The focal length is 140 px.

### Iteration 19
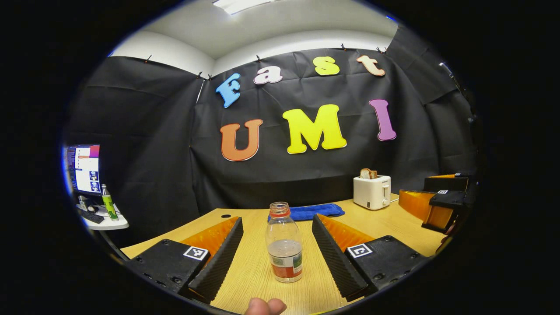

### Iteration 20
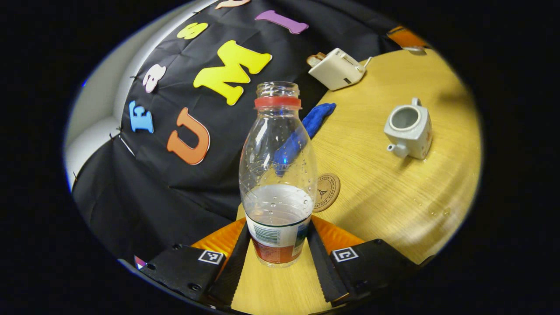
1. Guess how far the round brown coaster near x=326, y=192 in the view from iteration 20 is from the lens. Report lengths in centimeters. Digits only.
25.4
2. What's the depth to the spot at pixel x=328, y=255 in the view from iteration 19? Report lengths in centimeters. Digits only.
8.1
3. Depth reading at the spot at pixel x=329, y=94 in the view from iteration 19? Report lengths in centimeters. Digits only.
74.0
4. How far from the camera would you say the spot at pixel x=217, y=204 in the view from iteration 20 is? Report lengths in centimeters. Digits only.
76.3
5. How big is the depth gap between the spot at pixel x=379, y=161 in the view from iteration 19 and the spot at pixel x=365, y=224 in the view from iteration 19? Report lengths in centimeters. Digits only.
27.7
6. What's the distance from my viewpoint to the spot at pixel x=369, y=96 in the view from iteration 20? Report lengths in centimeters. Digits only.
30.3
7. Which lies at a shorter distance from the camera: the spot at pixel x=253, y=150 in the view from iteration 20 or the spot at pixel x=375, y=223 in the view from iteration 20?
spot at pixel x=253, y=150 in the view from iteration 20
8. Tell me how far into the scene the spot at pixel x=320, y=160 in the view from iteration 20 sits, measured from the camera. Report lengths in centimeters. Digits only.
35.1
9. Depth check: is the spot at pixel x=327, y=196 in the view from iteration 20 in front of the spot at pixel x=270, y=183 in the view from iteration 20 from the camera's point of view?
No
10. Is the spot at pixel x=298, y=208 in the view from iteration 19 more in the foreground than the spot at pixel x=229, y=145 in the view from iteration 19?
Yes
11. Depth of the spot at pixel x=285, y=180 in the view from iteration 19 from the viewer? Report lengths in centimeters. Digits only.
73.1
